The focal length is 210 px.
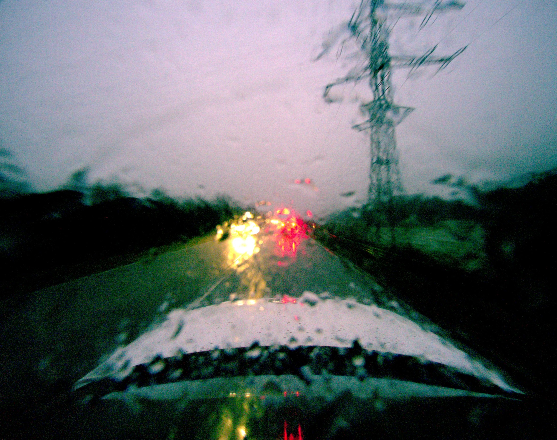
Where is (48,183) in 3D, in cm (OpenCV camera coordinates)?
(-1112, -166, 992)

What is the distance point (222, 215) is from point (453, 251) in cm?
3469

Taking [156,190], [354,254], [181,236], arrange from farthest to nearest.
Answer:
1. [181,236]
2. [156,190]
3. [354,254]

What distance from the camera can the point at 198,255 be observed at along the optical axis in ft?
30.5

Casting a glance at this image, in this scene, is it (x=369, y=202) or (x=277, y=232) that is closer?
(x=277, y=232)

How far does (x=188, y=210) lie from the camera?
2822 centimetres

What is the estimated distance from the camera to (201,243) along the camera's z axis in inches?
540

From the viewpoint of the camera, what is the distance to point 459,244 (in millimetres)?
5182

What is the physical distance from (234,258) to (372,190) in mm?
21787

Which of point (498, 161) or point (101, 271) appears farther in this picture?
point (101, 271)

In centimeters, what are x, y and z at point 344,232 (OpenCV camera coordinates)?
(355, 79, 1189)

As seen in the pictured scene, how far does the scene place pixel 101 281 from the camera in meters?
5.48

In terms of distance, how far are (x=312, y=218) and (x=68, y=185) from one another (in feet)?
73.4

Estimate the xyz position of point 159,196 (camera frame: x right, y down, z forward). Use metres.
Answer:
(-10.43, -1.84, 17.63)

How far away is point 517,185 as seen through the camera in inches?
194

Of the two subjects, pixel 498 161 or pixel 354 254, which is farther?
pixel 354 254

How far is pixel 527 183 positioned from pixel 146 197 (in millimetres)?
23112

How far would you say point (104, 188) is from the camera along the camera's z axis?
1465 centimetres

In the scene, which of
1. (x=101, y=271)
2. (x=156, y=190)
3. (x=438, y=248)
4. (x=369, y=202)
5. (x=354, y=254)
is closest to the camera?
(x=438, y=248)

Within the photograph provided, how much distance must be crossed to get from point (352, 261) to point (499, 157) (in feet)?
15.5

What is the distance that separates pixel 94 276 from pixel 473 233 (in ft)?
33.0

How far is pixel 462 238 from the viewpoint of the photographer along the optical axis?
5.12 m

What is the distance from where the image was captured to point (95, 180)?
14493mm
